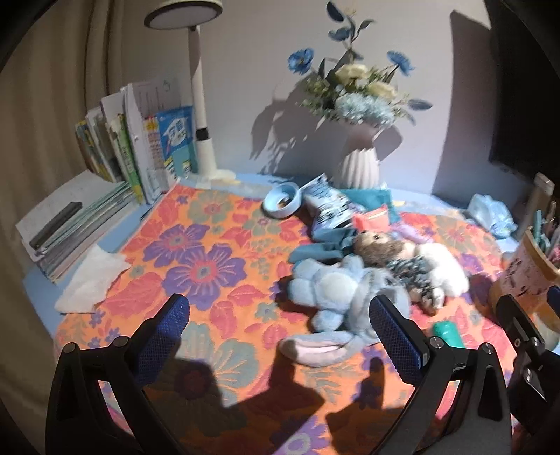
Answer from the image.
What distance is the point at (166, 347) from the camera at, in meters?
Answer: 0.078
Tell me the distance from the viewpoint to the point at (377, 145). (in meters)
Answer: 0.453
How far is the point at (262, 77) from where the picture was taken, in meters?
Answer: 0.418
